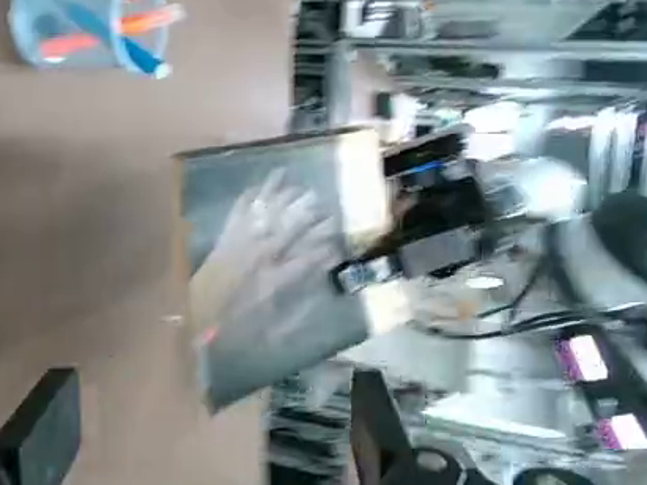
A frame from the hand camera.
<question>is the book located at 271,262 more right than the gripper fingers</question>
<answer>yes</answer>
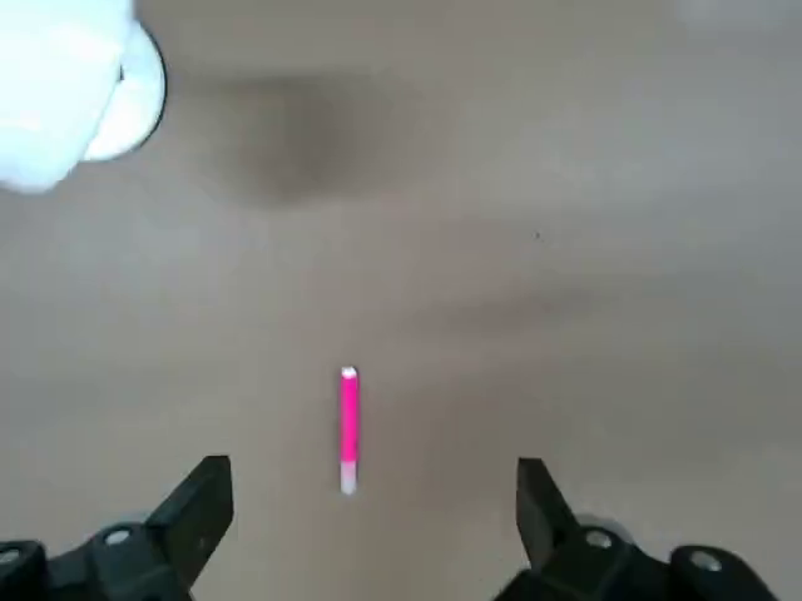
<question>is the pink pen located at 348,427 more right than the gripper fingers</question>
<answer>no</answer>
